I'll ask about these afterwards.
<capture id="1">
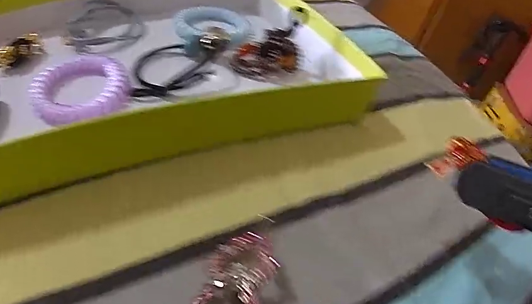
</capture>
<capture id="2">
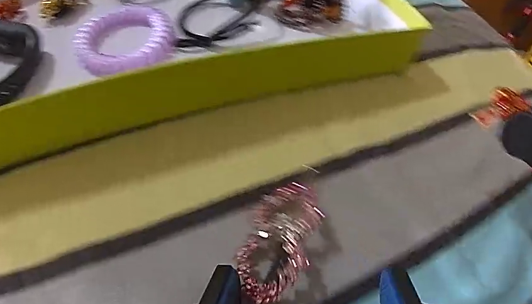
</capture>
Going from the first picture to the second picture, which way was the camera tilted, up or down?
down
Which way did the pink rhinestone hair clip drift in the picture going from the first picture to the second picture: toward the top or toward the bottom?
toward the top
